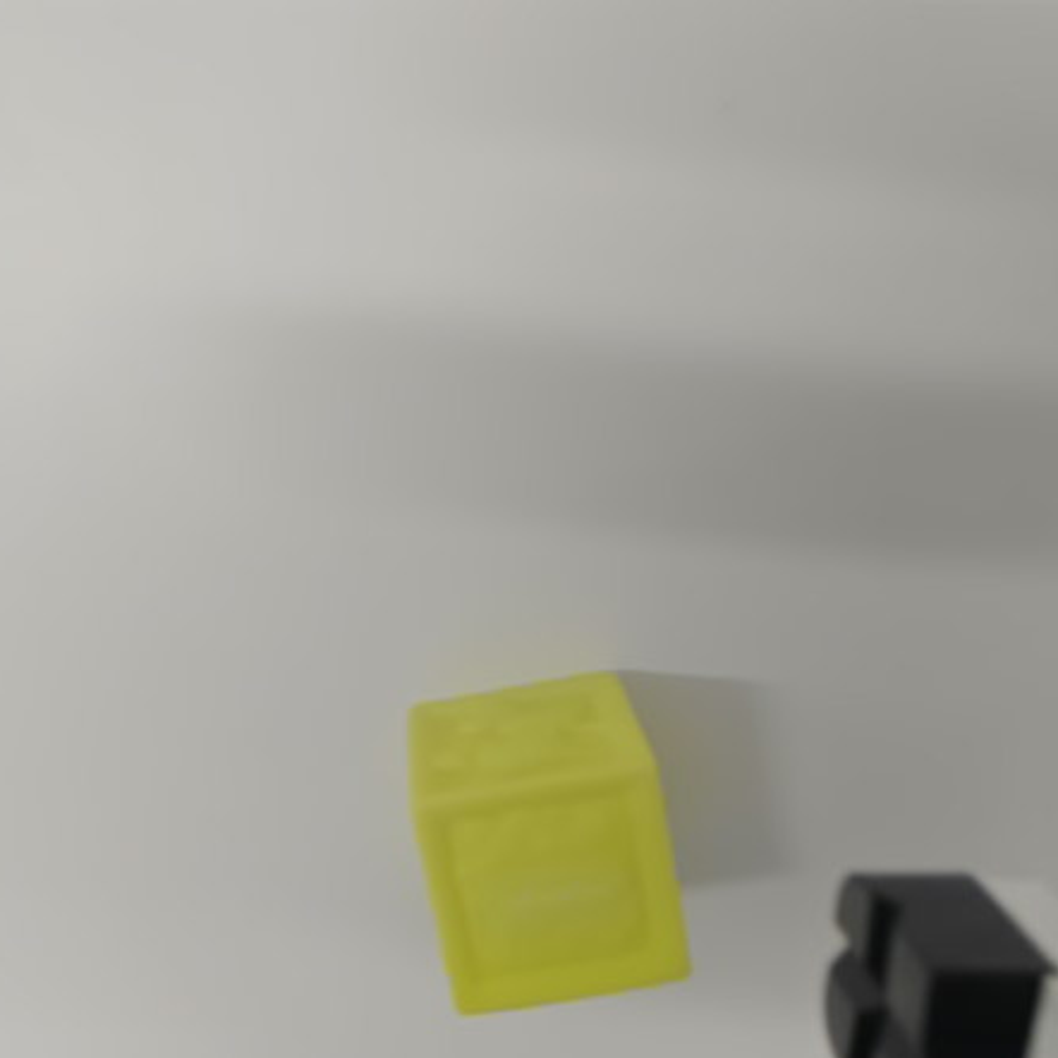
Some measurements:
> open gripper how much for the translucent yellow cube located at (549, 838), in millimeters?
about 55 millimeters
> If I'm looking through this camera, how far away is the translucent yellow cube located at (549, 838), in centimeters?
about 26.4 centimeters
